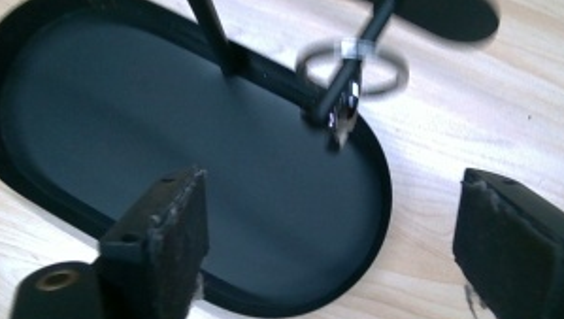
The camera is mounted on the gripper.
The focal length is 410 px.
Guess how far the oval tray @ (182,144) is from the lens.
It's about 29.6 cm away.
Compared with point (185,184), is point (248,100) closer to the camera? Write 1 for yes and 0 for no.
0
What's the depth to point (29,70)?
31.3 cm, roughly.
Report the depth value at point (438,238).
It's about 27.5 cm away.
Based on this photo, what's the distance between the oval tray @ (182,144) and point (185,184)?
They're about 21.2 cm apart.
